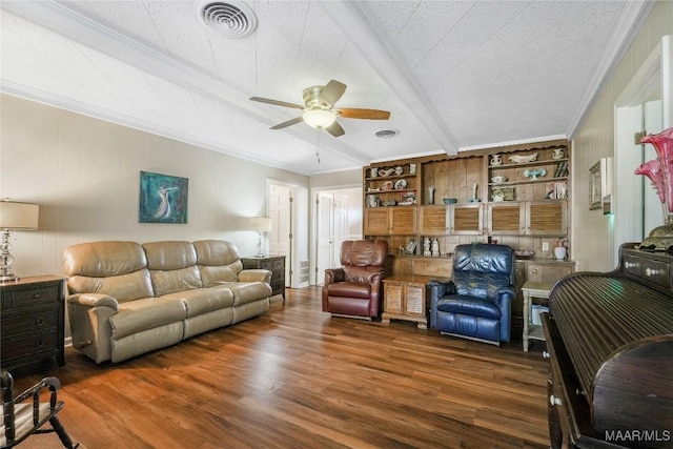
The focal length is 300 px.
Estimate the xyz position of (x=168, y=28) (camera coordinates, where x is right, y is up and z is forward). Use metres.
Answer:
(-1.13, 1.32, 2.03)

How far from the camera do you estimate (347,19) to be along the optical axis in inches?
70.6

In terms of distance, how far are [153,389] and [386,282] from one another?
2838 millimetres

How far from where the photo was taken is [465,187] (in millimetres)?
4754

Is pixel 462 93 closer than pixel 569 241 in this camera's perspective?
Yes

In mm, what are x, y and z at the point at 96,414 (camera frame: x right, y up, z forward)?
(-1601, -1268, 2002)

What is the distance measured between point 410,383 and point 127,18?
10.8 feet

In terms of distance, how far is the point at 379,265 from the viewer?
4562 mm

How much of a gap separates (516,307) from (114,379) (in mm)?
4497

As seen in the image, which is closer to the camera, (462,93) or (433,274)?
(462,93)

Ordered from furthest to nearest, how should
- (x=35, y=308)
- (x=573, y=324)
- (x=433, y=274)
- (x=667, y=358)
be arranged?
(x=433, y=274) → (x=35, y=308) → (x=573, y=324) → (x=667, y=358)

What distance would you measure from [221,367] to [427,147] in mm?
3993

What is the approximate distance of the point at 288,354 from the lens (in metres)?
2.97

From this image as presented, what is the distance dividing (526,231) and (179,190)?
4.81 metres

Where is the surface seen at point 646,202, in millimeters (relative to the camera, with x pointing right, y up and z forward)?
(1949, 139, 1892)

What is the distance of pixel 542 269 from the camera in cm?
388

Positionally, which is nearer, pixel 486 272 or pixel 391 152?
pixel 486 272

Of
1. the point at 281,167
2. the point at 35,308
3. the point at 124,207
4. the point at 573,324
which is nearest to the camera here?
the point at 573,324

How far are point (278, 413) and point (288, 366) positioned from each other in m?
0.69

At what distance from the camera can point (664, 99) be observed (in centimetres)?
148

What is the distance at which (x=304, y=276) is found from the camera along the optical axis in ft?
21.4

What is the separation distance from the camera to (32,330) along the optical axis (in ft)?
8.21

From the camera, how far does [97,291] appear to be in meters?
3.04
